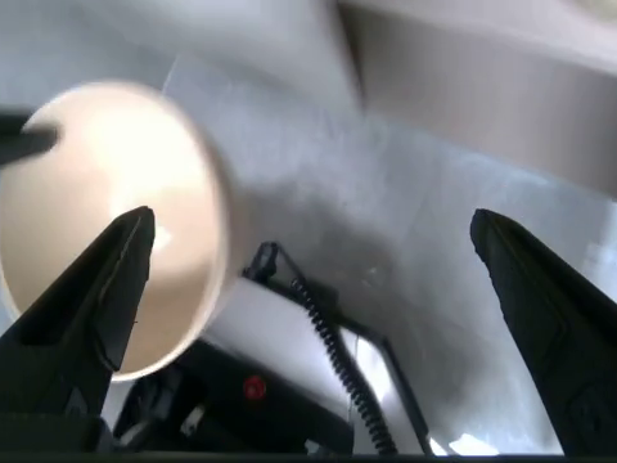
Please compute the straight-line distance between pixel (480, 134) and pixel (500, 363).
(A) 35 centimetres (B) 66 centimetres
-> (A) 35 centimetres
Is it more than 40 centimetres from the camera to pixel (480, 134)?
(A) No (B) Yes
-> (B) Yes
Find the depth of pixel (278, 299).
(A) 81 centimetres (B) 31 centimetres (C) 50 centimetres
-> (C) 50 centimetres
